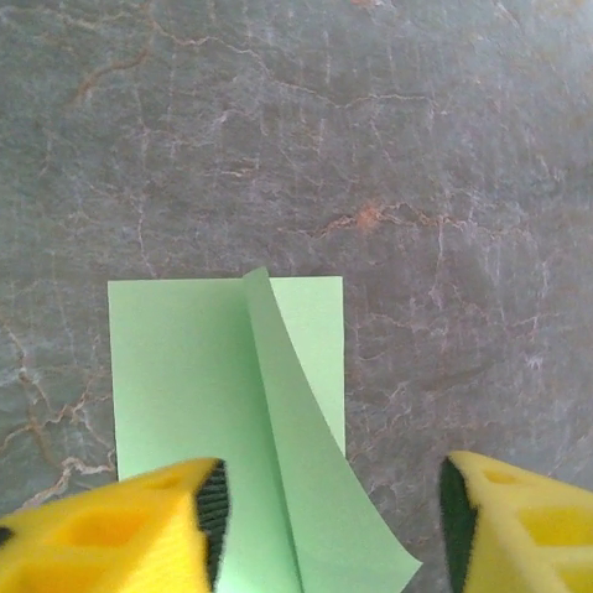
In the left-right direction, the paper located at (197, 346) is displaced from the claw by 1.7in left.
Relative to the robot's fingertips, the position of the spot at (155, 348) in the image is higher.
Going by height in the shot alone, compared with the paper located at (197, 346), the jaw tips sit lower.
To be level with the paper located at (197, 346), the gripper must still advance 2.7in.
